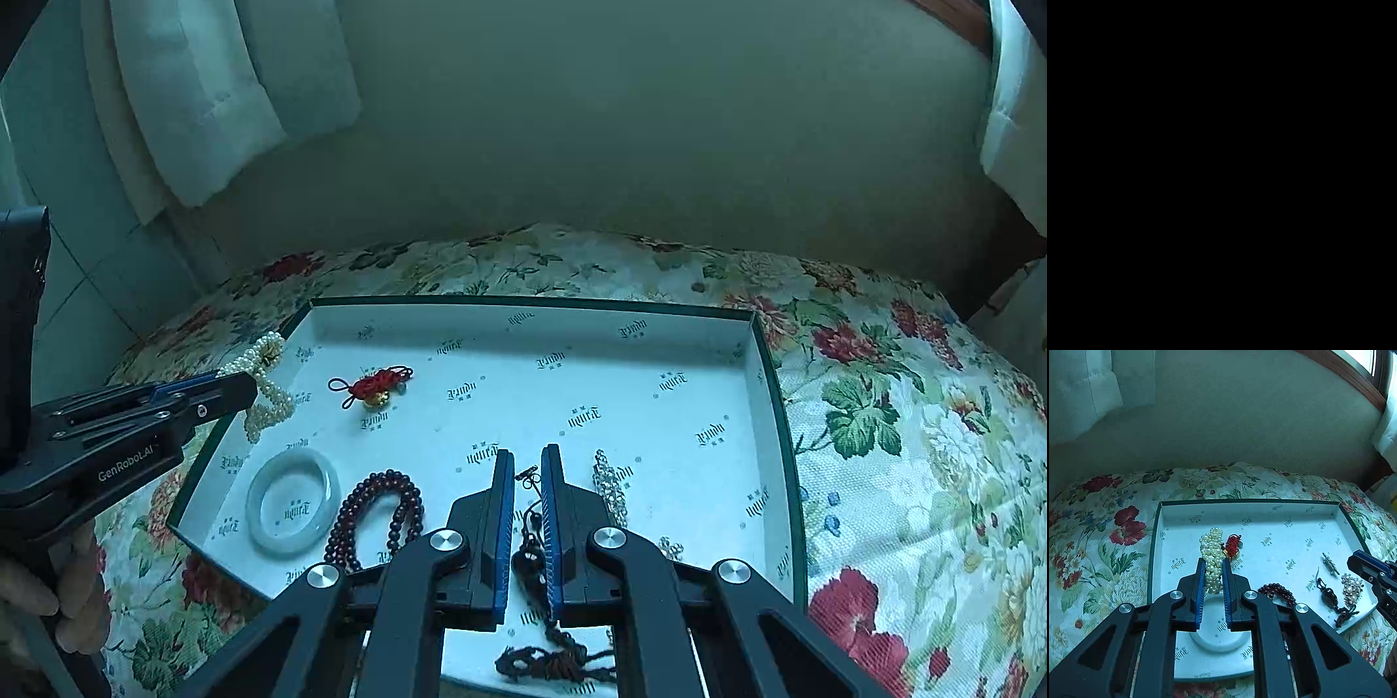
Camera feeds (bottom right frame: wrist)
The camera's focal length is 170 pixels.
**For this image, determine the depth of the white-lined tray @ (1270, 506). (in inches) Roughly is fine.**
10 in.

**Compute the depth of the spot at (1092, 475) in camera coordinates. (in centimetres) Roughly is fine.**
32 cm.

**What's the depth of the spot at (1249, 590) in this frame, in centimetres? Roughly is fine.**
8 cm.

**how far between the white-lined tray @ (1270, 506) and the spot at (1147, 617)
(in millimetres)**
229 mm.

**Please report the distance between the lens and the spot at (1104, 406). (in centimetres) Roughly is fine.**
14 cm.

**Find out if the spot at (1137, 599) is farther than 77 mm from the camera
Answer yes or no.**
Yes.

